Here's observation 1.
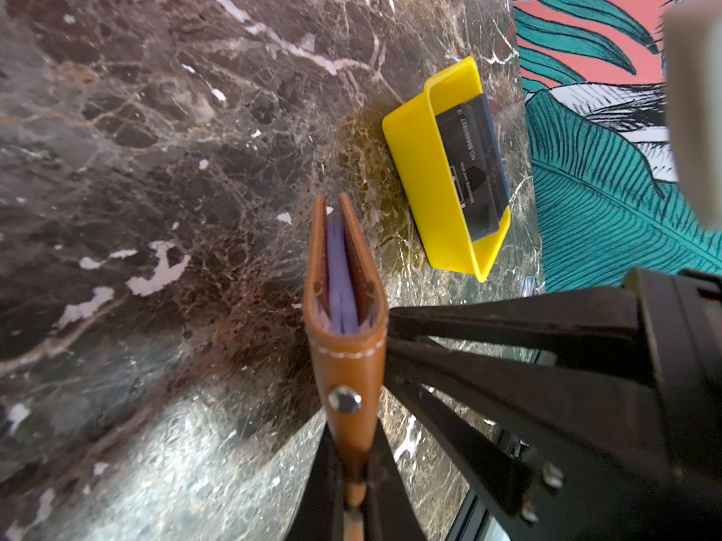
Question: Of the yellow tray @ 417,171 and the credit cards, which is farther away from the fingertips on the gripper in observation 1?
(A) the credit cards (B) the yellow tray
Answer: (A) the credit cards

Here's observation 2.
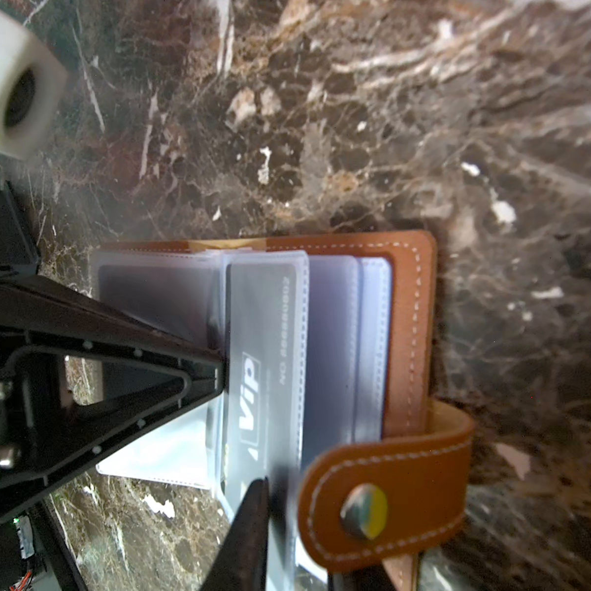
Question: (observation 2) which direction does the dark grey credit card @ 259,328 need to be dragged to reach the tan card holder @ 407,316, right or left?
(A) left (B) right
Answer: (B) right

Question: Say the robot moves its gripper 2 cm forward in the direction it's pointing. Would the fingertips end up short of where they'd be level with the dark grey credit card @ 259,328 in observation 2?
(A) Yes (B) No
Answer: (A) Yes

